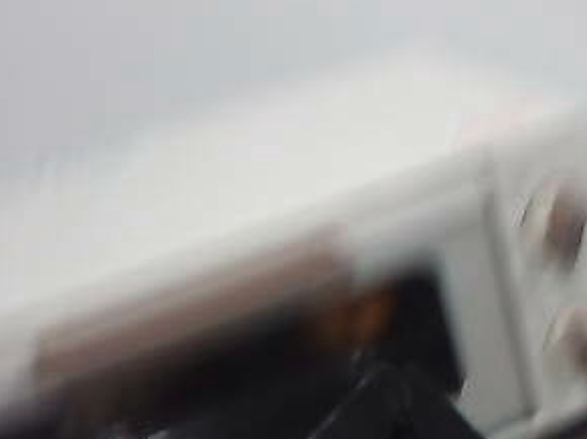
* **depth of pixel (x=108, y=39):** 29.2 in.
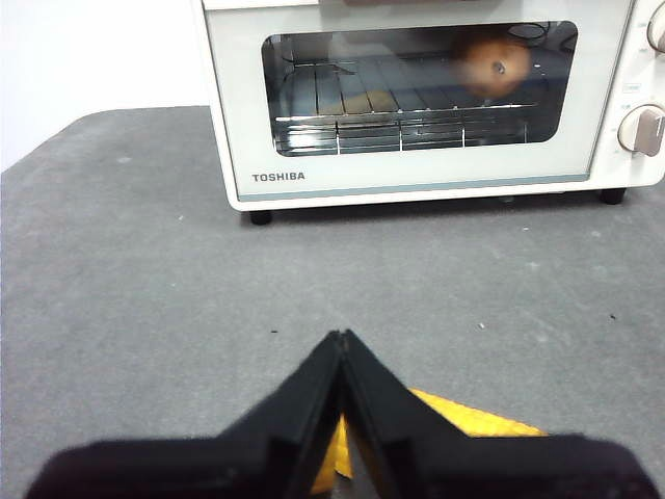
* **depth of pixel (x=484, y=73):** 13.6 in.
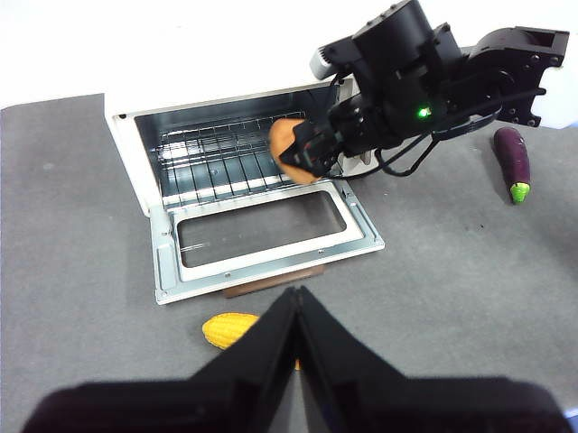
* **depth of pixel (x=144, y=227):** 23.8 in.
